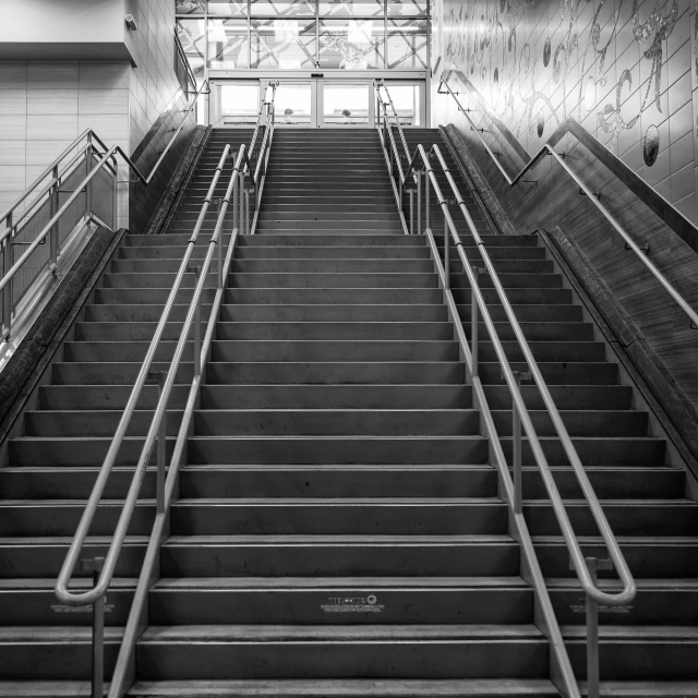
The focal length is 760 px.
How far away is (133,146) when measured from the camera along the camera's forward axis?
786 centimetres

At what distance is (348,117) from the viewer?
1566 cm

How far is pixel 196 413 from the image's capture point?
13.3 ft

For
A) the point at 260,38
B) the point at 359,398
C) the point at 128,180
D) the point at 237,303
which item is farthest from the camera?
the point at 260,38

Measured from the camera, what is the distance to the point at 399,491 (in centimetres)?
368

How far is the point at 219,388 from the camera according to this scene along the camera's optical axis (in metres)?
4.24

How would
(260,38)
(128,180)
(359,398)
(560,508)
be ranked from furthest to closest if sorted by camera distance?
1. (260,38)
2. (128,180)
3. (359,398)
4. (560,508)

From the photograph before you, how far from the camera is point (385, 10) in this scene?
15945mm

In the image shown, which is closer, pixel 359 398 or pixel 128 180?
pixel 359 398

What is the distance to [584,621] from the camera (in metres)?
3.09

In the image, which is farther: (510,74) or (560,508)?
(510,74)

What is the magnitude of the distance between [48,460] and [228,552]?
1217 mm

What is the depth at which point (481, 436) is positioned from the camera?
155 inches

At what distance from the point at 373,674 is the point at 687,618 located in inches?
52.0

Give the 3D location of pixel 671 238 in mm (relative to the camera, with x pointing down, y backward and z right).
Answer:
(-599, -4094, 1744)

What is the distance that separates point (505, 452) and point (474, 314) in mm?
836

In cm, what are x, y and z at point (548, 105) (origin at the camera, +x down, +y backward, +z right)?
(-209, -649, 171)

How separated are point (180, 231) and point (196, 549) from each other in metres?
5.22

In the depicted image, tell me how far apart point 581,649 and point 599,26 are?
4243mm

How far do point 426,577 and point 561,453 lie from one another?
1039 millimetres

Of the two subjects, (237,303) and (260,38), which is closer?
(237,303)

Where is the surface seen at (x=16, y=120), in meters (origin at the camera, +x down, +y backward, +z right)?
(-2.28, -7.55, -3.32)

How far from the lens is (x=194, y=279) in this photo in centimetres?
545
